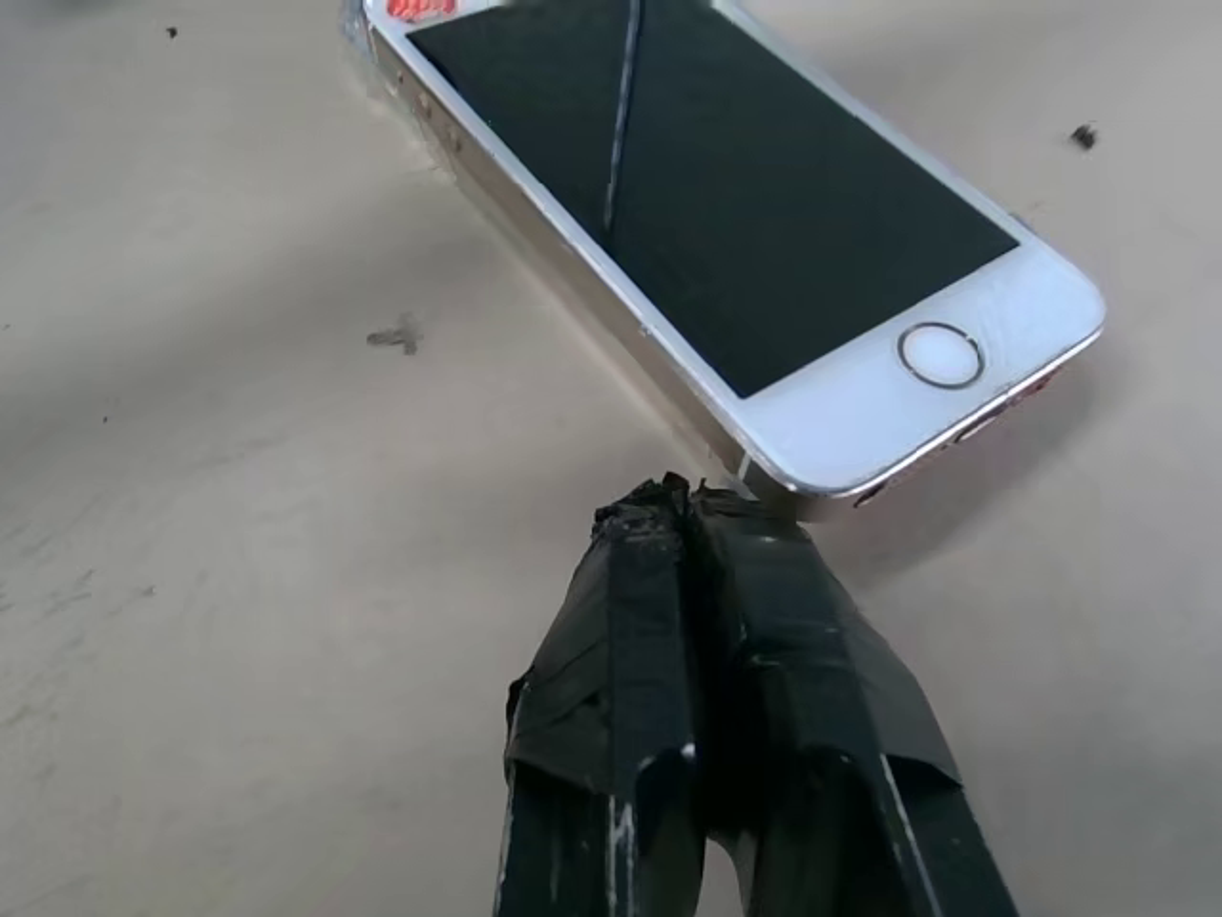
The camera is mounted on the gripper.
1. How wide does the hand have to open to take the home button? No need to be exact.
1 cm
